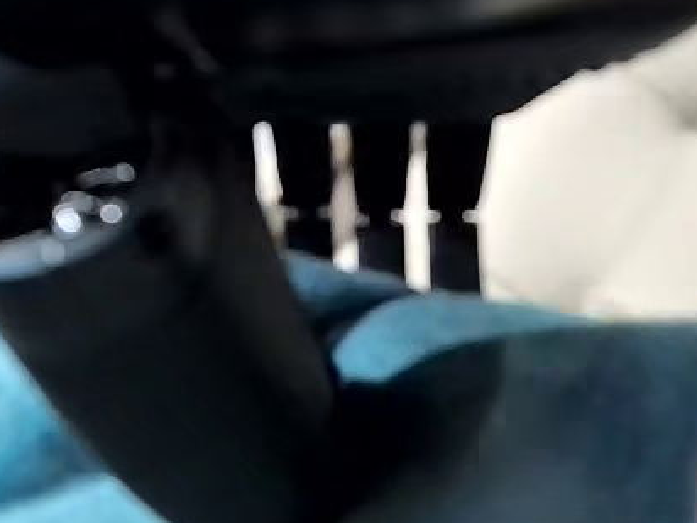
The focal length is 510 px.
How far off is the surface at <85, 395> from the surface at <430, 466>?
2.1 inches
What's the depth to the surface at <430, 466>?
3.5 inches
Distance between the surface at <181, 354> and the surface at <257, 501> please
1.2 inches
